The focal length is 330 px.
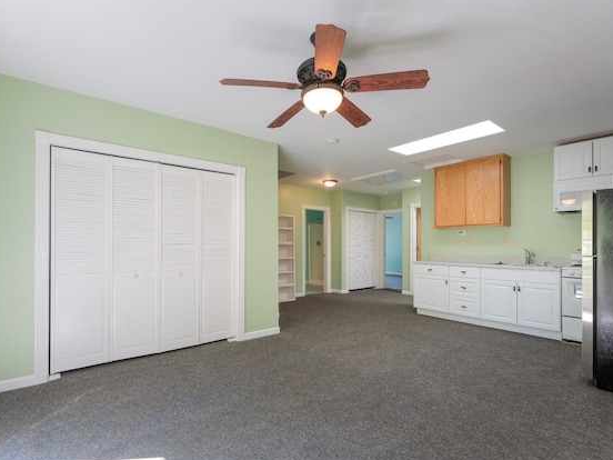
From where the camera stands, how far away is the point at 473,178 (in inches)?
200

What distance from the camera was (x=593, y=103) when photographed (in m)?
3.04

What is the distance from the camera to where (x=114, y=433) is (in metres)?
2.03

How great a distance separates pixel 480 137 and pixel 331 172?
2616mm

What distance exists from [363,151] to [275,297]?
237 cm

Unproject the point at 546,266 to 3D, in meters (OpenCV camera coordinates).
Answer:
(3.20, 0.48, 4.35)

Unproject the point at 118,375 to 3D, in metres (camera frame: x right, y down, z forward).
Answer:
(-1.67, 1.28, 2.91)

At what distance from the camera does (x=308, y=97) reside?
2173 millimetres

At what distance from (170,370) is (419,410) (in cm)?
218

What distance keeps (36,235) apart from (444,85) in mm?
3623

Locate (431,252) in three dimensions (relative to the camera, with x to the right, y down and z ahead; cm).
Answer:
(230, 42, 601)

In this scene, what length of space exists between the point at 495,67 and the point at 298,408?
2898mm

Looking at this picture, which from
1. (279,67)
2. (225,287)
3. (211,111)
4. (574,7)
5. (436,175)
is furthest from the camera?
(436,175)

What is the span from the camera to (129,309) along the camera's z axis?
128 inches

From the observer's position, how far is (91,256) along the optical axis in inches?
120

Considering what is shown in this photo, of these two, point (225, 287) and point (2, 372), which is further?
point (225, 287)

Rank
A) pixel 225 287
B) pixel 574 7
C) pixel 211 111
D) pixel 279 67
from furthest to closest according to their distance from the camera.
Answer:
pixel 225 287, pixel 211 111, pixel 279 67, pixel 574 7

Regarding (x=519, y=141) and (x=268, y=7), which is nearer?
(x=268, y=7)

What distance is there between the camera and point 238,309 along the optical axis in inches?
156

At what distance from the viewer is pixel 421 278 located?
5.37 meters

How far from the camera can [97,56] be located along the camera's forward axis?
2.37 m

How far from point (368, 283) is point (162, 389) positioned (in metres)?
6.44

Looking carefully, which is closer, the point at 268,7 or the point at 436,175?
the point at 268,7
